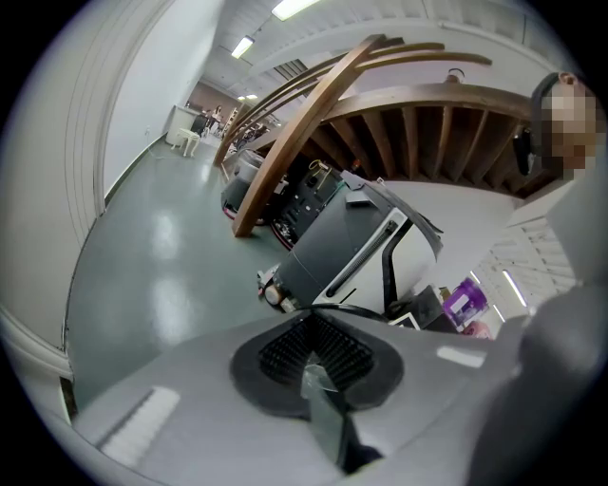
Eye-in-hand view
What's the camera depth reading for the wooden stair beam @ (x=295, y=134)? Answer in a sentence. -> From where the picture was taken, the wooden stair beam @ (x=295, y=134) is about 0.92 metres away.
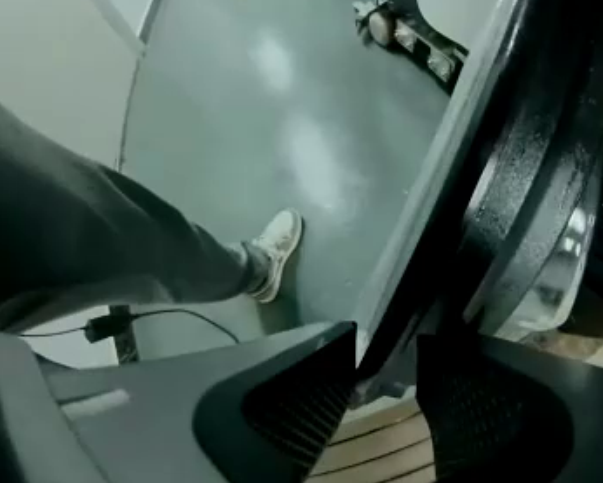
What's the camera depth reading for the door @ (x=527, y=147)? Answer in a sentence. -> From where the picture was taken, the door @ (x=527, y=147) is about 0.05 metres away.
